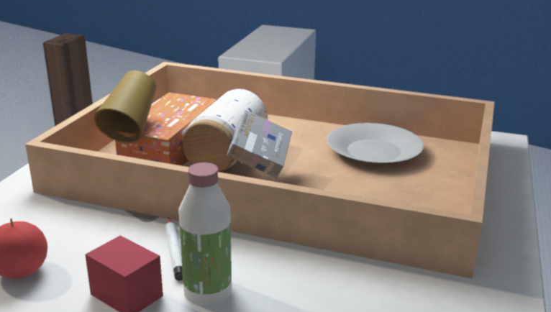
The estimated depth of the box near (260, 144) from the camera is 0.903 meters.
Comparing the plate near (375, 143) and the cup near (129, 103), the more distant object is the plate.
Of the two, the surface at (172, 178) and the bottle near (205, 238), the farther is the surface at (172, 178).
